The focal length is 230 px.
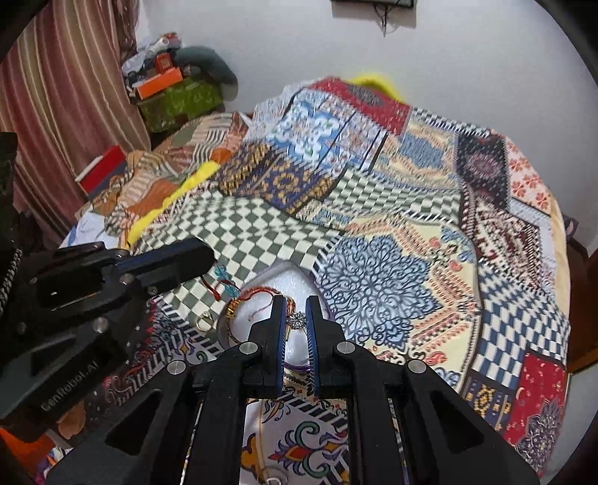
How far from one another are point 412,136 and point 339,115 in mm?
188

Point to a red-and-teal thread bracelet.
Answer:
(230, 290)

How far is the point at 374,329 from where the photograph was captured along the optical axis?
18.6 centimetres

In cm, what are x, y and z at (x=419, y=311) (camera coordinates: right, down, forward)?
(11.6, 5.9, 18.1)

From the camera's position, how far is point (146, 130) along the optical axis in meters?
1.276

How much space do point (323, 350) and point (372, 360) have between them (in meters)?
0.019

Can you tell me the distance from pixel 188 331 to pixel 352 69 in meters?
1.301

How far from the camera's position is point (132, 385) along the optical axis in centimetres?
16.2

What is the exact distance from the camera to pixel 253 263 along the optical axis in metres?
0.249

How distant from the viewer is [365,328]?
19.0 cm

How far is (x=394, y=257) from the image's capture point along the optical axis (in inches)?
8.85

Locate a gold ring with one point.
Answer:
(205, 320)

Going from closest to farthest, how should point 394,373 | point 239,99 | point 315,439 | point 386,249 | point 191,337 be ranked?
point 394,373 < point 315,439 < point 191,337 < point 386,249 < point 239,99

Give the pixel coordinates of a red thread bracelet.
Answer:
(258, 294)

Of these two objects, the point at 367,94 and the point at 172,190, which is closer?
the point at 367,94

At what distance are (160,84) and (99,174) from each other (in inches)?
24.92

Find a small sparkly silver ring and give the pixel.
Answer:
(297,320)

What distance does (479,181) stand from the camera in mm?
357

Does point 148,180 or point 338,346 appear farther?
point 148,180

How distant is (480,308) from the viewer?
150 millimetres

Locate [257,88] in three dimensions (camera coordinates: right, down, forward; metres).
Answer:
(-0.222, -1.027, 1.231)

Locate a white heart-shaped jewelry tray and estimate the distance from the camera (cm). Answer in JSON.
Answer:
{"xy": [284, 278], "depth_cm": 20.7}

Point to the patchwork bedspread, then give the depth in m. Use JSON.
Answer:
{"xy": [392, 224], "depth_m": 0.257}
